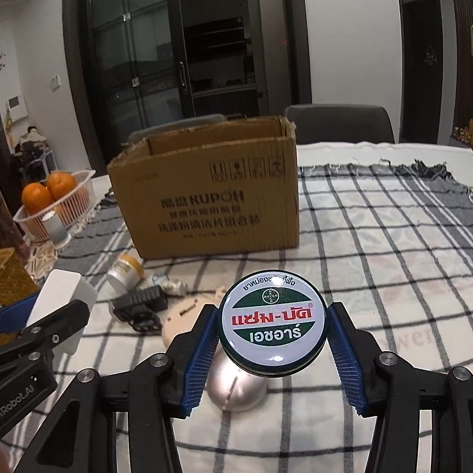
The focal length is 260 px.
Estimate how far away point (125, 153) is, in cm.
30.8
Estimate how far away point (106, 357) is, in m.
0.226
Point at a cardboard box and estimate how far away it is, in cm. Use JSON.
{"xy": [215, 189], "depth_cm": 28.3}
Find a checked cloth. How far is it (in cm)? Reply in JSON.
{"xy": [447, 290], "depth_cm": 26.2}
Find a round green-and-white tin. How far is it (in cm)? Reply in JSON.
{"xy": [271, 326], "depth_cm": 10.3}
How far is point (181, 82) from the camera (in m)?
1.310
